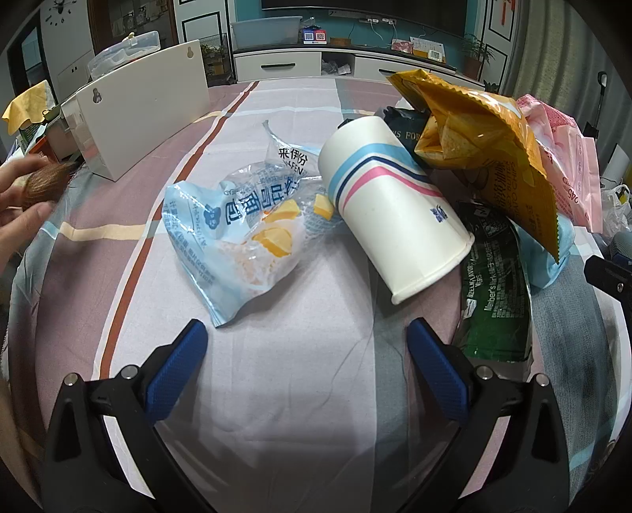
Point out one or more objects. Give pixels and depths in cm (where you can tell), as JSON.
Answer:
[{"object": "clear bread wrapper", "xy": [241, 233]}, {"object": "paper cup", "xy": [391, 205], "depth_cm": 9.4}, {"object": "green snack packet", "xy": [494, 292], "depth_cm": 10.1}, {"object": "desk", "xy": [277, 375], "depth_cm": 10.1}, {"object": "orange chip bag", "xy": [494, 138], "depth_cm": 7.2}]

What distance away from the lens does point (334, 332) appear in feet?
0.375

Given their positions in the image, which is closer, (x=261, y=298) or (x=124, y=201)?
(x=261, y=298)

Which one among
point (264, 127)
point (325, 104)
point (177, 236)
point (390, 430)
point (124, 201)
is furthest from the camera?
point (325, 104)

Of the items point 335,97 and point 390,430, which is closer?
point 390,430

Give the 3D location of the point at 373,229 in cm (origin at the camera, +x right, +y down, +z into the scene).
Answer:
(2.7, -1.0, 9.6)

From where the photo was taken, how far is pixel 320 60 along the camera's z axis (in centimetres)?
130.0

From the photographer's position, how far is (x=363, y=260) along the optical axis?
0.456 ft

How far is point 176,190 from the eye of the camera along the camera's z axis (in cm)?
11.0

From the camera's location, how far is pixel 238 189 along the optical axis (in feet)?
0.423

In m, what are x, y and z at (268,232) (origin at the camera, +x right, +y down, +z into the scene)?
(-0.017, -0.009, 0.107)

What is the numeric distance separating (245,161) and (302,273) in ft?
0.418

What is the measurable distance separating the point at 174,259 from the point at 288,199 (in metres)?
0.083

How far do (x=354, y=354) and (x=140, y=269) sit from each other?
142mm

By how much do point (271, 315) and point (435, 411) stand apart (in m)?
0.098

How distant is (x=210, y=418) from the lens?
87 mm

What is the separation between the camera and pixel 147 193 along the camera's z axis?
0.182m

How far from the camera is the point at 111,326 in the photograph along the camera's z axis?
0.361ft
